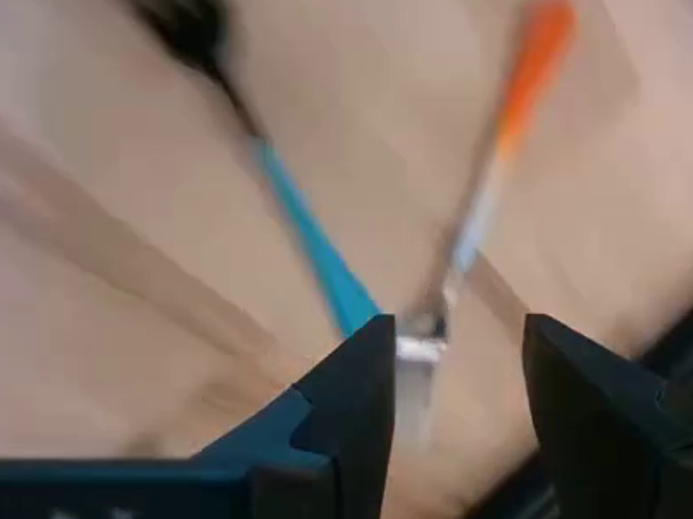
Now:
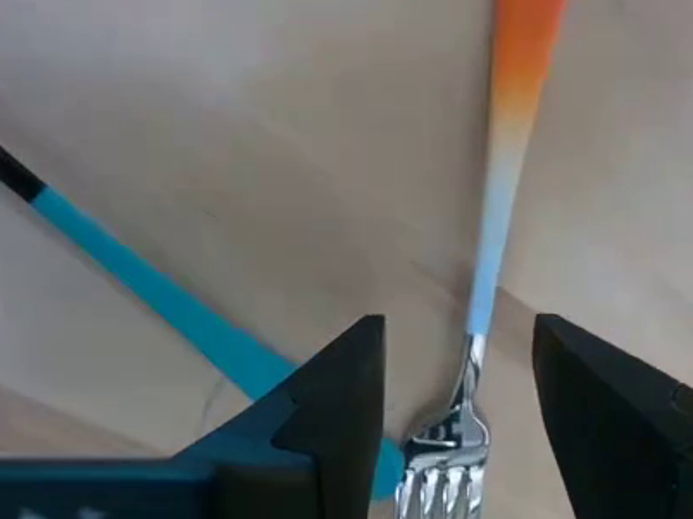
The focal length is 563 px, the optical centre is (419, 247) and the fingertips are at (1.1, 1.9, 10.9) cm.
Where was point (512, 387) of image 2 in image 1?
[476, 311]
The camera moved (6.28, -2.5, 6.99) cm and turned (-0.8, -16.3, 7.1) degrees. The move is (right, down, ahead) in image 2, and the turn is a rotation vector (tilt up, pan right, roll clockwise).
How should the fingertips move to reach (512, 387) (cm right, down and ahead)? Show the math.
Match in image 1: (476, 311)
Lens distortion: small
With the camera's turn undone = (476, 311) rotated by (0.8, 16.3, -7.1) degrees = (655, 289)
Disparity in x = 655 − 512 = 143 px
Pixels from centre = 655 − 419 = 236 px
Depth = (focal length × move right − pixels from centre × move ahead) / disparity = (563 × 6.28 − 236 × 6.99) / 143 = (3535.64 − 1649.64) / 143 = 1886 / 143 = 13.2 cm
Right of the camera = (x − centre x) × depth / focal length = (512 − 419) × 13.2 / 563 = 2.2 cm
Down from the camera = (y − centre y) × depth / focal length = (387 − 247) × 13.2 / 563 = 3.3 cm
From the fingertips = (right, down, depth) − fingertips = (2.2, 3.3, 13.2) − (1.1, 1.9, 10.9) = (1.1, 1.4, 2.3) cm
Between the fingers? no
